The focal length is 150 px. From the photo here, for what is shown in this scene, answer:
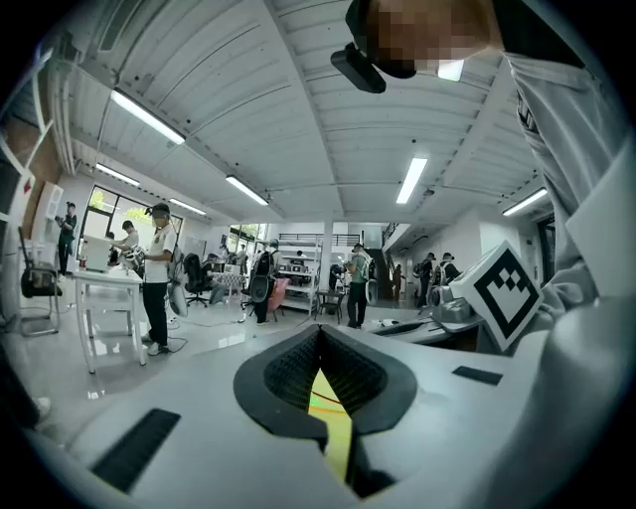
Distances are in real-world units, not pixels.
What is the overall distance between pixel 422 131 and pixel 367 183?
143.3 cm

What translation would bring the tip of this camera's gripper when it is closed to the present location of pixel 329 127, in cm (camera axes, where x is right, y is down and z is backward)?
(15.6, -176.8, -159.3)

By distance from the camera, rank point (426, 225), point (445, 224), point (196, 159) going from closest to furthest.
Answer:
point (196, 159)
point (445, 224)
point (426, 225)

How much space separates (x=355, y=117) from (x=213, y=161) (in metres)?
2.473

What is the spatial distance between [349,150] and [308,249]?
2991mm

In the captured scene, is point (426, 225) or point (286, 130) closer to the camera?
point (286, 130)

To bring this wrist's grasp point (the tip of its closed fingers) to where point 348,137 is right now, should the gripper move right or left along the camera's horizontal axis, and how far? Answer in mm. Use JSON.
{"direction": "right", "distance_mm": 438}

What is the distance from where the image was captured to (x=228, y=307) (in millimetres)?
3362

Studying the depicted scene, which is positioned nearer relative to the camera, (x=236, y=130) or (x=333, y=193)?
(x=236, y=130)

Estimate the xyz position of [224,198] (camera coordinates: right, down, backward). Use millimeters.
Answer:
(-2643, -1542, -3716)

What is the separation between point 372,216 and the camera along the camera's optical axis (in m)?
4.159

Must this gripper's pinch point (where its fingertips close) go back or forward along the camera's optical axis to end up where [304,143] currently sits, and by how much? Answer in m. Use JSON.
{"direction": "forward", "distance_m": 1.924}

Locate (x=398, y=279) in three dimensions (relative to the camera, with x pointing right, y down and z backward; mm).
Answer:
(2986, 999, -5059)

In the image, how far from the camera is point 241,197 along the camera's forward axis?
12.118ft

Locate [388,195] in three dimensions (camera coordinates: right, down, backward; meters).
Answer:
(1.669, -1.359, -3.232)

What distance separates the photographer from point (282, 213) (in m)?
4.681

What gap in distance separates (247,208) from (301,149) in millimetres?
2945

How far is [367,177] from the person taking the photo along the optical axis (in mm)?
2700

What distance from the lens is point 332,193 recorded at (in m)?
3.170

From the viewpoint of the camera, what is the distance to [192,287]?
287.1 cm

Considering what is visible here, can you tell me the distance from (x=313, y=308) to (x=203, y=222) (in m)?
5.193

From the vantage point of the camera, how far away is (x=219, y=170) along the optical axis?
2.341 m

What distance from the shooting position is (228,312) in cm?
303.0

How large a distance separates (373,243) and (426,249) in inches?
82.93

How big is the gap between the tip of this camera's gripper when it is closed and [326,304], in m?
3.890

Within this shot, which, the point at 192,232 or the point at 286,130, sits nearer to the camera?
the point at 286,130

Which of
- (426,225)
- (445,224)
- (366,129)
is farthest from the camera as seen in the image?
(426,225)
